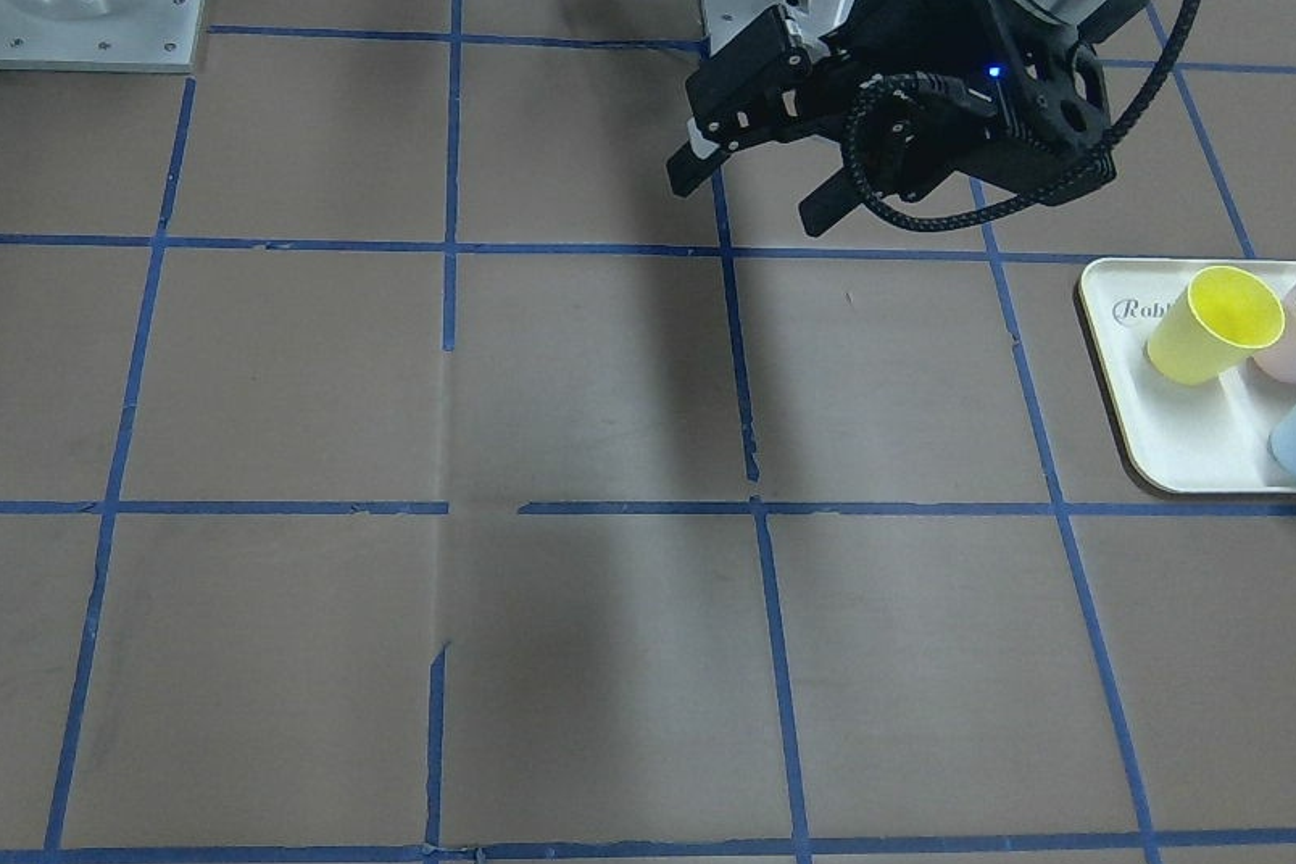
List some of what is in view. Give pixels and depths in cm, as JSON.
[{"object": "yellow plastic cup", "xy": [1222, 315], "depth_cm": 92.1}, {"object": "cream serving tray", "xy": [1214, 436], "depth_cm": 90.7}]
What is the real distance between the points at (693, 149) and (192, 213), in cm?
58.4
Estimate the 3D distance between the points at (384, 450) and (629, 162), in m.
0.358
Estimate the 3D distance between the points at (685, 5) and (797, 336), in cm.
38.5
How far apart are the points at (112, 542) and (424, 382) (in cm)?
26.2
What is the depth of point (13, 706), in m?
0.768
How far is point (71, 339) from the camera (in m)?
0.909
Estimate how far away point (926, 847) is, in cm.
74.8
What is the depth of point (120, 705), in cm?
77.1
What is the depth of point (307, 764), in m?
0.755
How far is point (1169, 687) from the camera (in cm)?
80.7
